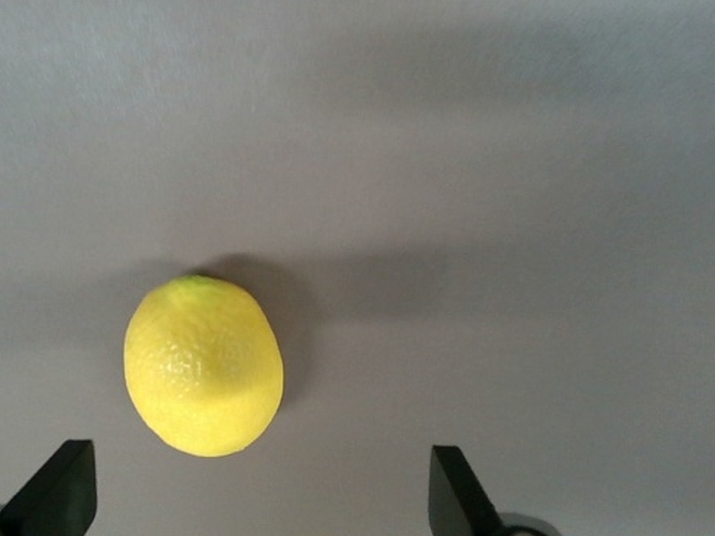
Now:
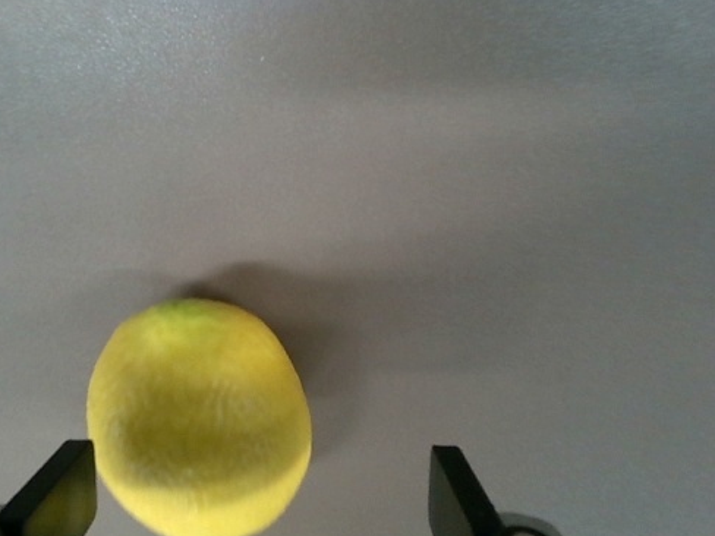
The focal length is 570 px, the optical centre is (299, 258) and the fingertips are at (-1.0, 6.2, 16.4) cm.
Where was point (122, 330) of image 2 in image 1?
[150, 295]
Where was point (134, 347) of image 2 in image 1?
[161, 305]
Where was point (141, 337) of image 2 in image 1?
[166, 299]
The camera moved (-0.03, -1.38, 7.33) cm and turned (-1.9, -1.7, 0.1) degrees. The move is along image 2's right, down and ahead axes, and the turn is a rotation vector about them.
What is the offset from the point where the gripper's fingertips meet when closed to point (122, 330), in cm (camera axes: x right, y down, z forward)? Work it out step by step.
Match in image 1: (150, 295)
Lens distortion: small
Corrected for the turn = (150, 295) rotated by (1.9, 1.7, -0.1) degrees = (168, 276)
Disparity in y = 276 - 330 = -54 px
Pixels from centre = 276 - 258 = 18 px
Depth = (focal length * move down - pixels from centre * move ahead) / disparity = (570 * (-1.38) - 18 * 7.33) / (-54) = (-786.6 - 131.94) / (-54) = -918.54 / (-54) = 17.0 cm
Right of the camera = (x - centre x) * depth / focal length = (122 - 299) * 17.0 / 570 = -5.3 cm
Down from the camera = (y - centre y) * depth / focal length = (330 - 258) * 17.0 / 570 = 2.1 cm
Offset = (right, down, depth) - fingertips = (-5.3, 2.1, 17.0) - (-1.0, 6.2, 16.4) = (-4.3, -4.1, 0.6) cm
Between the fingers? no
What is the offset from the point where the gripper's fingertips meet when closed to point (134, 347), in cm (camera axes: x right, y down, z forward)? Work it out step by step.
Match in image 1: (161, 305)
Lens distortion: small
Corrected for the turn = (161, 305) rotated by (1.9, 1.7, -0.1) degrees = (179, 286)
Disparity in y = 286 - 347 = -61 px
Pixels from centre = 286 - 258 = 28 px
Depth = (focal length * move down - pixels from centre * move ahead) / disparity = (570 * (-1.38) - 28 * 7.33) / (-61) = (-786.6 - 205.24) / (-61) = -991.84 / (-61) = 16.3 cm
Right of the camera = (x - centre x) * depth / focal length = (134 - 299) * 16.3 / 570 = -4.7 cm
Down from the camera = (y - centre y) * depth / focal length = (347 - 258) * 16.3 / 570 = 2.5 cm
Offset = (right, down, depth) - fingertips = (-4.7, 2.5, 16.3) - (-1.0, 6.2, 16.4) = (-3.7, -3.7, -0.1) cm
Between the fingers? no
